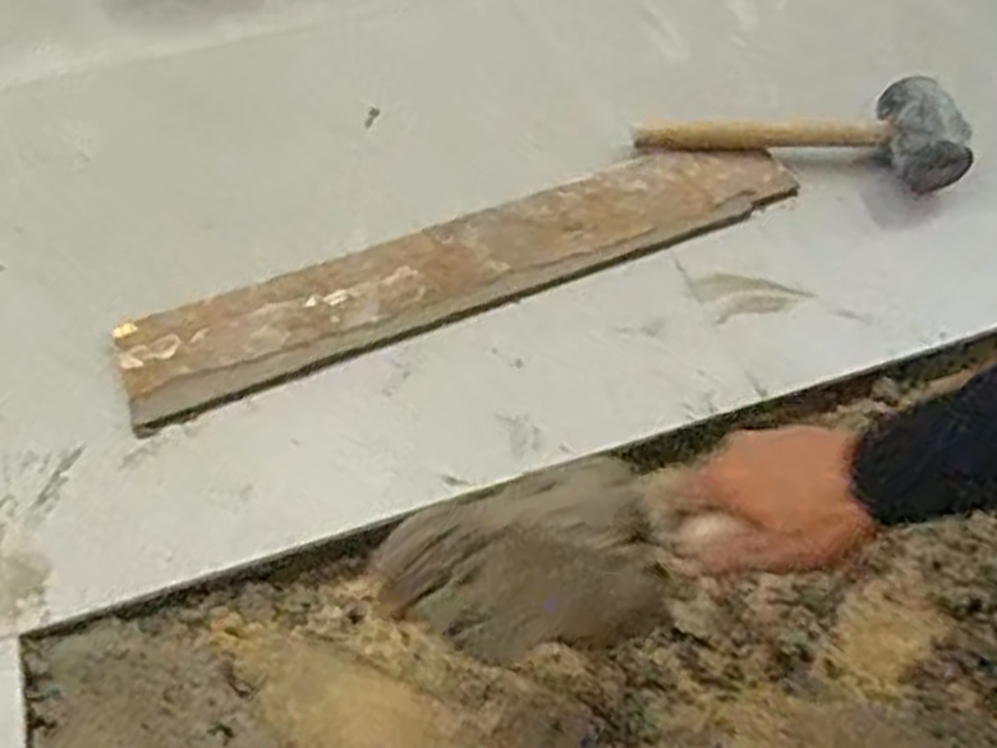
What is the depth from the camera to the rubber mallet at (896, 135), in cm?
95.5
